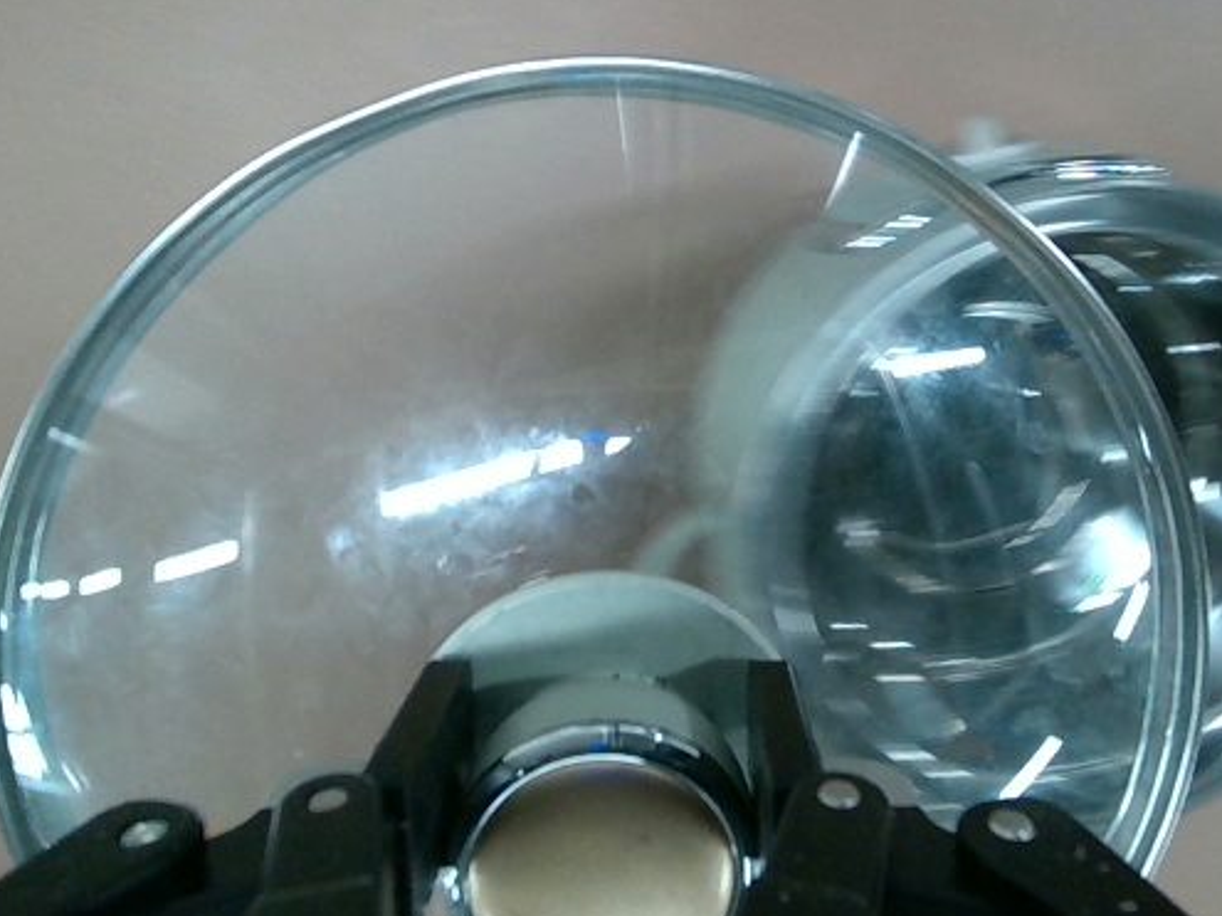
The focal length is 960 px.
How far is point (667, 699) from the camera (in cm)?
14.2
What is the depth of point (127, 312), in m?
0.18
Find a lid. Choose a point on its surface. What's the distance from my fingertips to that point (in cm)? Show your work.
Where the fingertips would meet: at (606, 710), depth ≈ 16.4 cm
Lid: at (492, 386), depth ≈ 38.2 cm
Ahead = object depth − fingertip depth = 38.2 − 16.4 = 21.8 cm
Right of the fingertips ≈ -5.9 cm
Down from the fingertips ≈ -4.7 cm
Total distance = √(ahead² + right² + down²) = √(21.8² + (-5.9)² + (-4.7)²) = 23.1 cm
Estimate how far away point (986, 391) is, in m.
0.24
